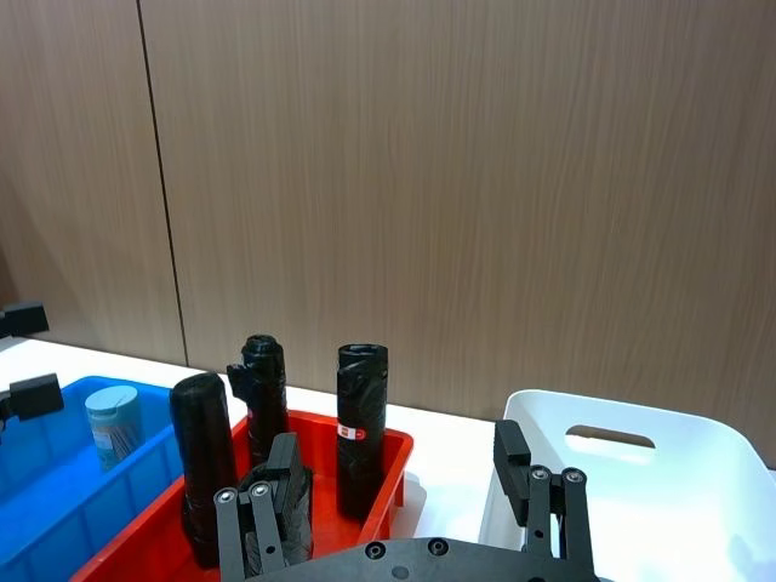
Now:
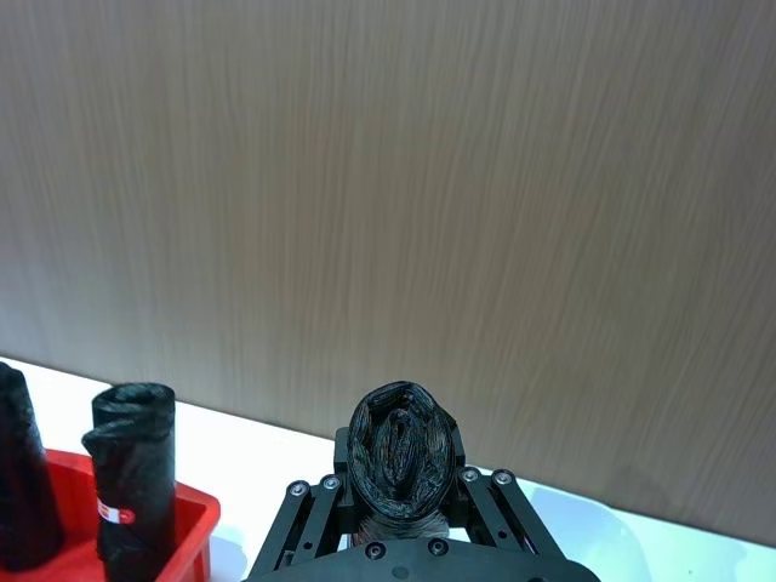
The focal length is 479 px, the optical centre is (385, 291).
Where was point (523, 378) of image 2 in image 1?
[626, 346]
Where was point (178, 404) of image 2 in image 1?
hidden
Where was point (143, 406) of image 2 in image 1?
[373, 353]
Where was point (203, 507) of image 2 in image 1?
[402, 440]
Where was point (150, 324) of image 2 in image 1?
[318, 331]
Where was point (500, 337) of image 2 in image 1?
[605, 313]
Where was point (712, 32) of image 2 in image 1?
[743, 74]
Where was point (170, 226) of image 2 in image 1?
[340, 251]
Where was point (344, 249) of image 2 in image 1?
[477, 255]
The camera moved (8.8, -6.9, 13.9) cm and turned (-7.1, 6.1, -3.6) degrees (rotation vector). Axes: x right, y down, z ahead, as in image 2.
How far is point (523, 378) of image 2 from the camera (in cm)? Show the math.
Match in image 1: (626, 346)
Lens distortion: small
Corrected for the turn = (626, 346) rotated by (7.1, -6.1, 3.6) degrees = (562, 298)
Shift in y = 298 − 378 = -80 px
Pixels from centre = 298 − 291 = 7 px
Depth = (focal length × move down − pixels from centre × move ahead) / shift = (479 × (-6.9) − 7 × 13.9) / (-80) = (-3305.1 − 97.3) / (-80) = -3402.4 / (-80) = 42.5 cm
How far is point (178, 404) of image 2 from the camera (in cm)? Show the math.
Match in image 1: hidden, so can't triangulate
Estimated depth ≈ 54.0 cm
